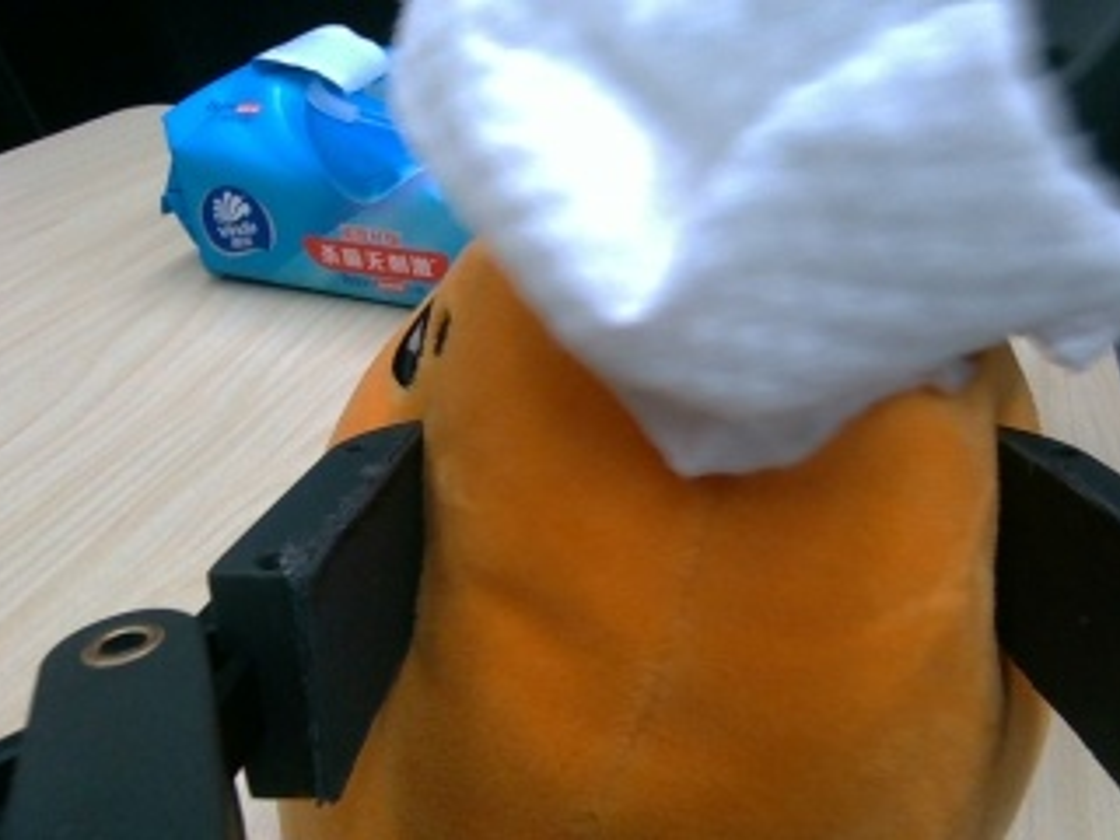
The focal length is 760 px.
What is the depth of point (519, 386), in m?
0.081
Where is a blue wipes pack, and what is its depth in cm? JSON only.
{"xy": [302, 197], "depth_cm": 28.5}
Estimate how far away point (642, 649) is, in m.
0.075
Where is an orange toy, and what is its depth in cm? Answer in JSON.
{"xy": [705, 666], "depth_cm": 7.5}
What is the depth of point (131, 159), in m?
0.442
